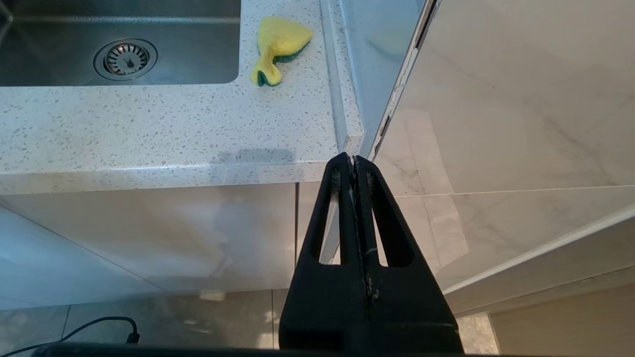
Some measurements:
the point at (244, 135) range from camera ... 304 mm
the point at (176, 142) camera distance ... 293 mm
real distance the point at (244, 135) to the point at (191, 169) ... 56 mm
